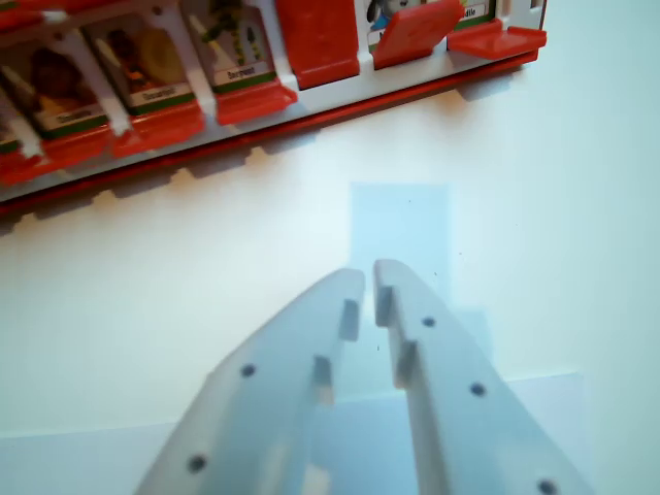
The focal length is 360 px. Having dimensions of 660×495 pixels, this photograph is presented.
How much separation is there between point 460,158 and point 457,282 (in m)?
0.057

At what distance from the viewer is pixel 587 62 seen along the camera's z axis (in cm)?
17.5

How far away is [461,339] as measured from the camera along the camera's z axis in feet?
0.241

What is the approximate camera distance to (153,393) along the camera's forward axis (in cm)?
14.2

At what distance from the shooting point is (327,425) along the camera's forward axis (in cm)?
14.7

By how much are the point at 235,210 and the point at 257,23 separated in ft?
0.236

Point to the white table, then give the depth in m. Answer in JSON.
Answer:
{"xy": [578, 206], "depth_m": 0.165}

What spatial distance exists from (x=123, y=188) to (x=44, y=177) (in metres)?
0.026

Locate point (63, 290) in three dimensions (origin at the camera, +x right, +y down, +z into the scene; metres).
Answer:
(-0.109, 0.022, 0.144)

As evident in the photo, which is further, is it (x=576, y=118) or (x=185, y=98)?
(x=576, y=118)

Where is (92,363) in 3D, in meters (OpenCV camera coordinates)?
(-0.096, 0.050, 0.142)

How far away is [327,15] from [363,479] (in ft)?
0.577

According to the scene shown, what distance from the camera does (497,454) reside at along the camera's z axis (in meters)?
0.050

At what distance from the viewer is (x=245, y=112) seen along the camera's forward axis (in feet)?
0.371

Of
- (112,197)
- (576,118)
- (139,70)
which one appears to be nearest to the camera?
(139,70)

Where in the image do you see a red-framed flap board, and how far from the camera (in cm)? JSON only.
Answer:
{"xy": [309, 122], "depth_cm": 15.4}

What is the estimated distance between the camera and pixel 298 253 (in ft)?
0.503

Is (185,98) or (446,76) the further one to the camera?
(446,76)

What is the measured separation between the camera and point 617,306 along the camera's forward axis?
0.526 feet
